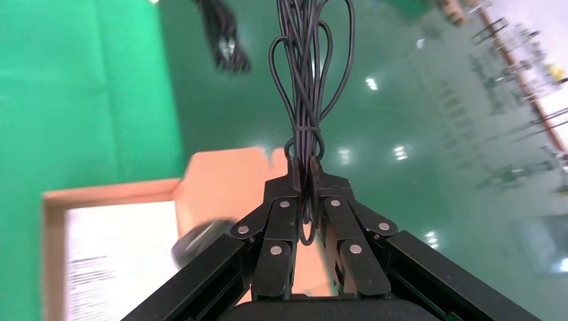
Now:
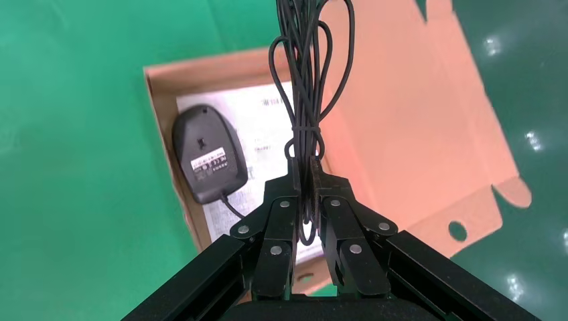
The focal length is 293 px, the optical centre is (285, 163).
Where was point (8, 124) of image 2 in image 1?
out of view
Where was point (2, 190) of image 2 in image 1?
out of view
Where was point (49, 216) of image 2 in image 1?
out of view
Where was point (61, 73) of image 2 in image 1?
out of view
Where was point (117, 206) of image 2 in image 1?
out of view
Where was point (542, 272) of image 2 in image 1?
out of view
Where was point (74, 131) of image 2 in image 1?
out of view
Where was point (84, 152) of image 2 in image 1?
out of view
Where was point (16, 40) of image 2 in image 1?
out of view
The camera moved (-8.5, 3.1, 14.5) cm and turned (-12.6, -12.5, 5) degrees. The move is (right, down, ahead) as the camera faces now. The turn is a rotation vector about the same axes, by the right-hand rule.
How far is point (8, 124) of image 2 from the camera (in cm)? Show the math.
Match in image 1: out of view, so can't triangulate
Depth ≈ 27.0 cm
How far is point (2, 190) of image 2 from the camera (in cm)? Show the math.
Match in image 1: out of view, so can't triangulate
Depth ≈ 25.6 cm
